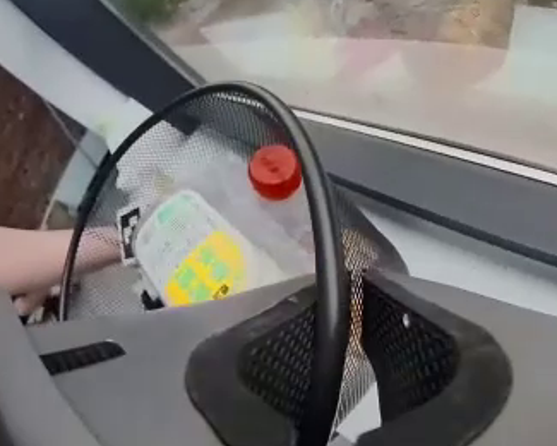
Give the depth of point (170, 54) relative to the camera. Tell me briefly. Around 51.4 centimetres.
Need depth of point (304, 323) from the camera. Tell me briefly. Close to 9.5 centimetres.
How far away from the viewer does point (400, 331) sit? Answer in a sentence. It's 8.9 centimetres away.
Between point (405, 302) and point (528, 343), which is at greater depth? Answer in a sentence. Point (405, 302) is the more distant one.
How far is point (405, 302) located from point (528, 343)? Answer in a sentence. It comes to 4.1 centimetres.
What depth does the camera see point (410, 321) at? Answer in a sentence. Point (410, 321) sits about 8.2 centimetres away.
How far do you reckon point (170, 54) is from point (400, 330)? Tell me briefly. 66.5 centimetres or so.
